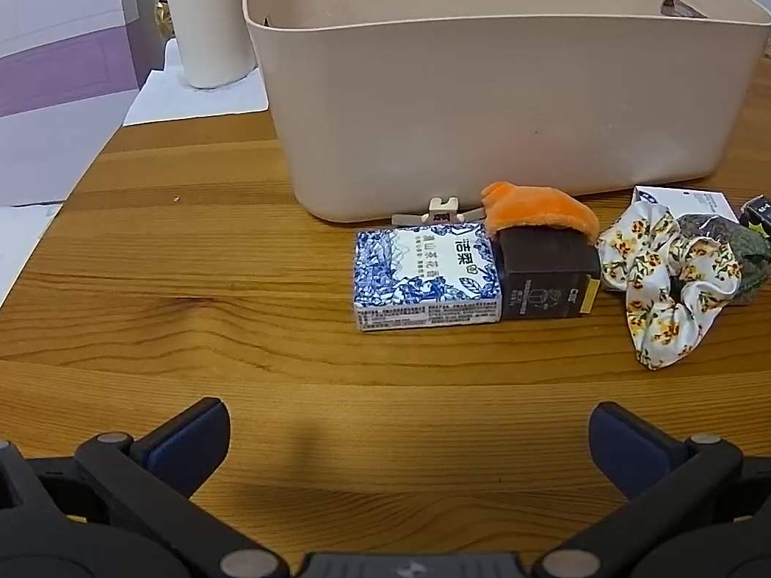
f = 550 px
To end up at the blue-and-white tissue pack located at (x=420, y=276), should the dark box located at (x=551, y=273) be nudged left or right?
Left.

Given a maximum jaw aperture of 200 mm, is the blue-and-white tissue pack located at (x=420, y=276) too wide to be grasped between the jaws? True or false?
False.

To put the beige tub located at (x=424, y=67) where the dark box located at (x=551, y=273) is, should it go right or left in the photo?
Right.

Is the dark box located at (x=551, y=273) down or up from the beige tub located at (x=424, y=67) as it appears in the image?
Down.

In the image, should the blue-and-white tissue pack located at (x=420, y=276) move up or down to reach the beige tub located at (x=424, y=67)?
Up.

